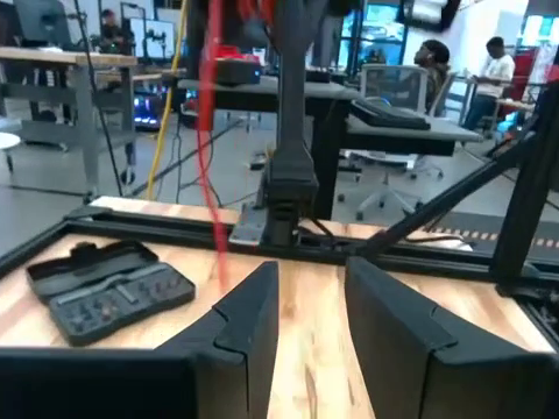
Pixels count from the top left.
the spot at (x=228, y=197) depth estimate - 284.3 centimetres.
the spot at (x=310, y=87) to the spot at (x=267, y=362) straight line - 95.1 centimetres.
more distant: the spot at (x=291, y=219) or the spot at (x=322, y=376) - The spot at (x=291, y=219).
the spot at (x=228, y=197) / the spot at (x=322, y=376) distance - 250.2 centimetres.
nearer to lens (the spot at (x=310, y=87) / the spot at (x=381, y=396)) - The spot at (x=381, y=396).
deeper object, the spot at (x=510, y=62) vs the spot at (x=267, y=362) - The spot at (x=510, y=62).
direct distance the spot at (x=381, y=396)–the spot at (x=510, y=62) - 530.9 centimetres.
